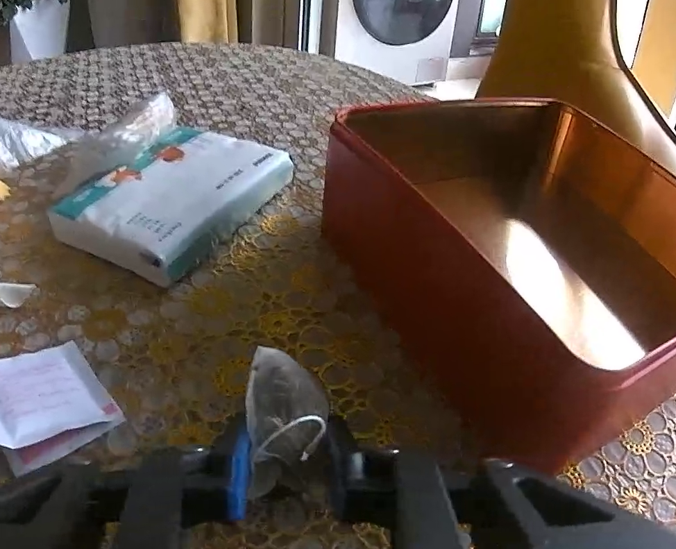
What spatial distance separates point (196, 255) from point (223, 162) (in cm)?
6.6

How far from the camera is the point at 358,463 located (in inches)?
3.85

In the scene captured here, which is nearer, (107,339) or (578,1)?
(107,339)

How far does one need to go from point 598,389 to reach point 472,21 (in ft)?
7.36

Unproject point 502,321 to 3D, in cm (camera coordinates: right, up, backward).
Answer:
(5.2, -1.4, -15.8)

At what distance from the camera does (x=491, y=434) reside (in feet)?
0.57

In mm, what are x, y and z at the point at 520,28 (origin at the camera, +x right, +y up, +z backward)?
(251, 333, -612)

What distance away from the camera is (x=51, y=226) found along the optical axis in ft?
0.79

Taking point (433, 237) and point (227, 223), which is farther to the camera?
point (227, 223)

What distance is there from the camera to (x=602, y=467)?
0.577 ft

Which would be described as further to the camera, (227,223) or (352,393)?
(227,223)

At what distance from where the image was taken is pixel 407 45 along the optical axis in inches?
70.43

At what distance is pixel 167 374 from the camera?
0.629 feet

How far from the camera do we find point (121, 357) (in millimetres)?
195

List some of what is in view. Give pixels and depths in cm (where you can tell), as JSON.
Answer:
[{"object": "open red-brown rectangular metal tin", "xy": [448, 311], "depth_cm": 18.5}, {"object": "gold lace tablecloth", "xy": [191, 311]}, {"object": "white string", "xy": [316, 419]}]

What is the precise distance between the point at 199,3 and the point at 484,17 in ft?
4.34

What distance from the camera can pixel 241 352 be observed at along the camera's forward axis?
205 millimetres

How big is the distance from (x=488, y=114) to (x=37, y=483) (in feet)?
0.95
